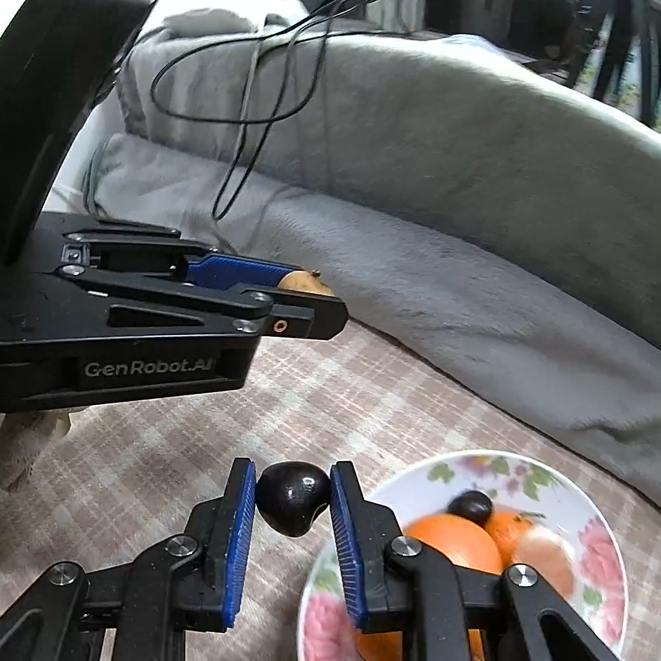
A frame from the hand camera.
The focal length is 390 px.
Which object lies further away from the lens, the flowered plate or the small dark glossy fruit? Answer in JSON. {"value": "flowered plate"}
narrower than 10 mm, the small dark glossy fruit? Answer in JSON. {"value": false}
